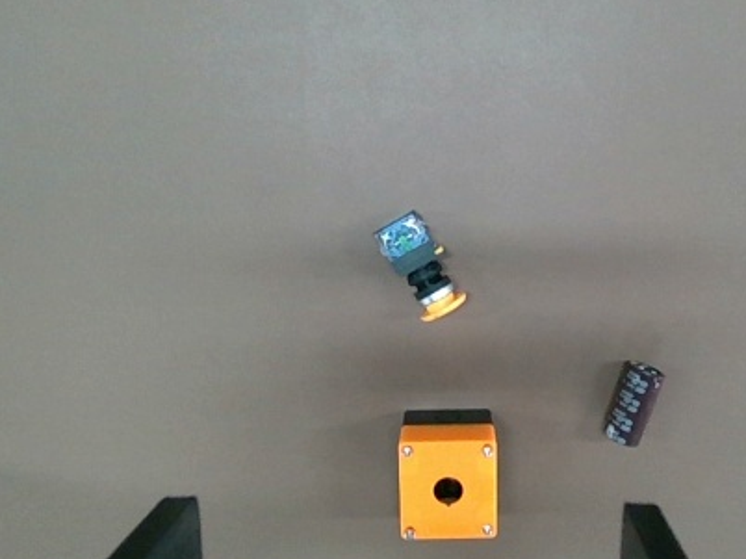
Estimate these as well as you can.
**Question:** The orange box at (450, 452) stays where it is. Does the dark cylinder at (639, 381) need to be moved left or right to reach it?
**Answer:** Left

**Question:** Do you think the orange box at (450, 452) is narrow enough for the gripper fingers if they open to 4.9 inches?
**Answer:** Yes

